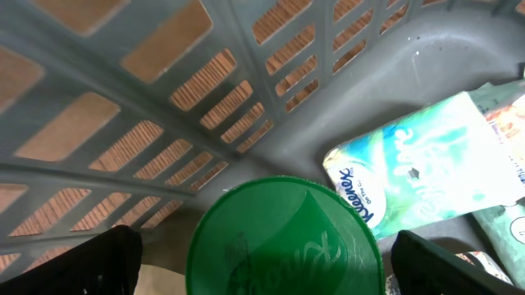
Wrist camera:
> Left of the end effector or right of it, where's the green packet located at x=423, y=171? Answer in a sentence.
Horizontally, the green packet located at x=423, y=171 is offset from the gripper to the right.
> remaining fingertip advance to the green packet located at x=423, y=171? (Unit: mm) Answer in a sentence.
Moving straight along its axis, the tool tip reaches the level of the green packet located at x=423, y=171 after 34 mm.
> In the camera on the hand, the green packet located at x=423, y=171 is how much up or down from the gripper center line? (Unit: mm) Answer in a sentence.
For the arm to point straight at the green packet located at x=423, y=171, its up/down shift in the gripper's own frame is 9 mm up.
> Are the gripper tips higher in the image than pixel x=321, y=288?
Yes.
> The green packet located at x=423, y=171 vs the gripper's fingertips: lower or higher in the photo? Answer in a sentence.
The green packet located at x=423, y=171 is higher in the photo.
